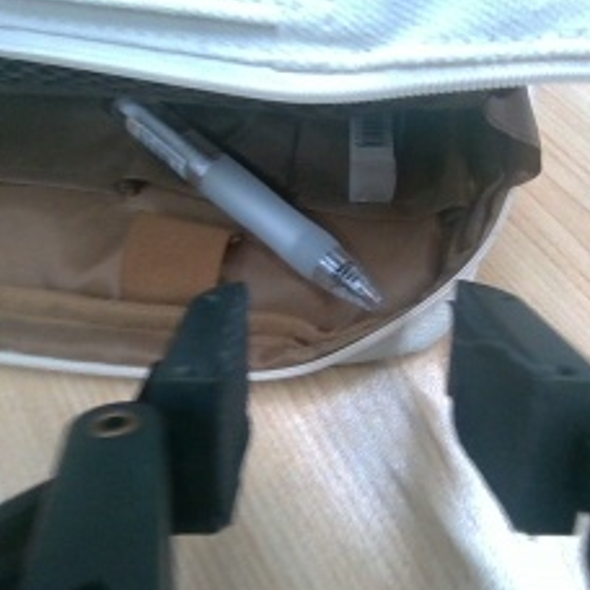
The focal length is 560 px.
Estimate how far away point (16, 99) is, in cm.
16.8
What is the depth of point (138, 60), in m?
0.09
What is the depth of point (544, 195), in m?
0.15
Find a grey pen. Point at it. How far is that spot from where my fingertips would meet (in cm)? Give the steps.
Where the fingertips would meet: at (346, 327), depth ≈ 11.2 cm
Grey pen: at (254, 208), depth ≈ 13.5 cm
Ahead = object depth - fingertip depth = 13.5 - 11.2 = 2.3 cm
Right of the fingertips ≈ -2.0 cm
Down from the fingertips ≈ -2.7 cm
Straight-line distance = √(ahead² + right² + down²) = √(2.3² + (-2.0)² + (-2.7)²) = 4.1 cm
